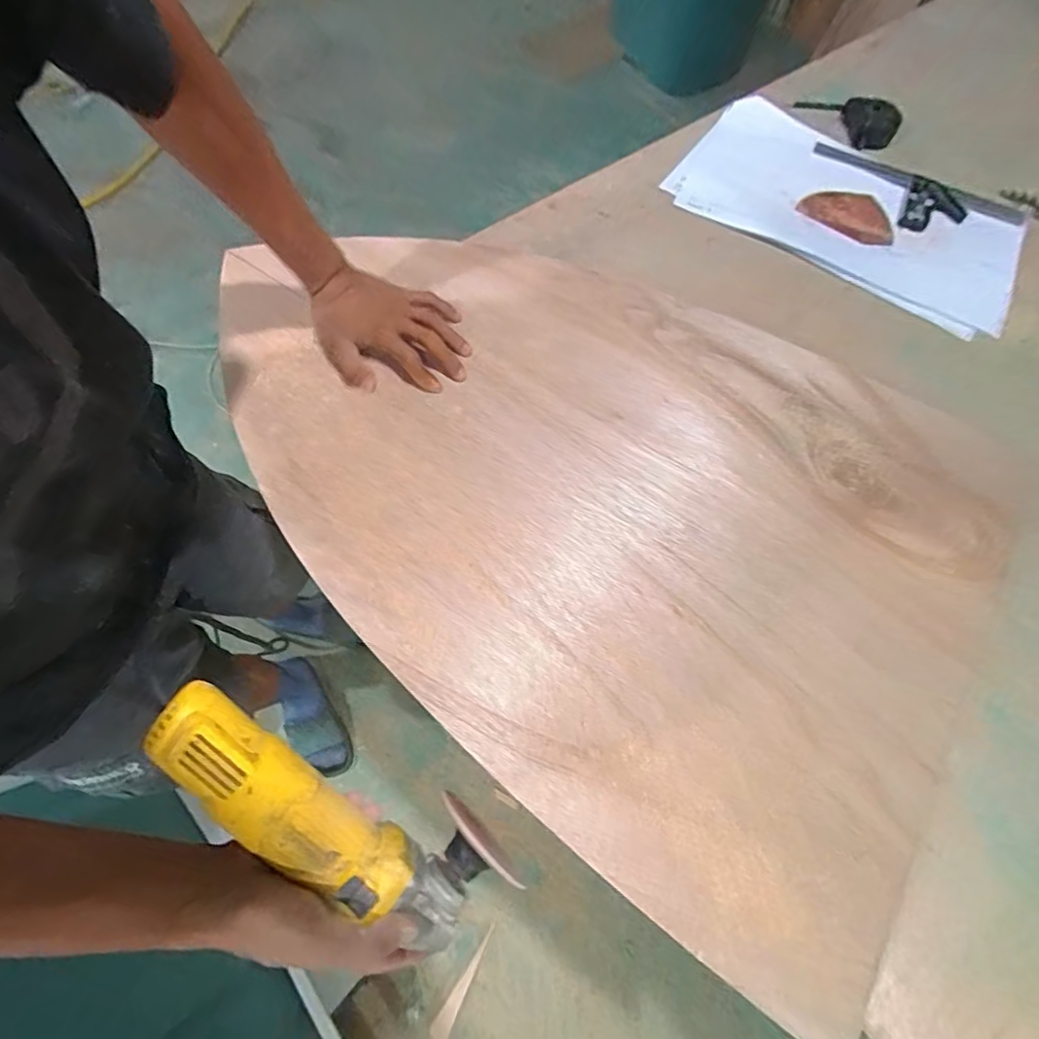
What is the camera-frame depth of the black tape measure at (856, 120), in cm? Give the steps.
Edge pixels: (792, 107), (897, 107)
Real size across the view ≈ 14.9 cm
Size in the image = 897 − 792 = 105 px
Focal length ≈ 550 px
Distance from the camera = focal length × real size / size in the image = 550 × 14.9 / 105 = 78.0 cm
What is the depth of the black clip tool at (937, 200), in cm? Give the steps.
Edge pixels: (900, 213), (968, 213)
Real size across the view ≈ 9.1 cm
Size in the image = 968 − 900 = 68 px
Distance from the camera = focal length × real size / size in the image = 550 × 9.1 / 68 = 73.6 cm
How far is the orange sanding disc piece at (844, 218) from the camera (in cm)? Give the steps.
Edge pixels: (802, 198), (893, 242)
Real size across the view ≈ 13.4 cm
Size in the image = √((893 − 802)² + (242 − 198)²) = 101 px
Distance from the camera = focal length × real size / size in the image = 550 × 13.4 / 101 = 73.0 cm
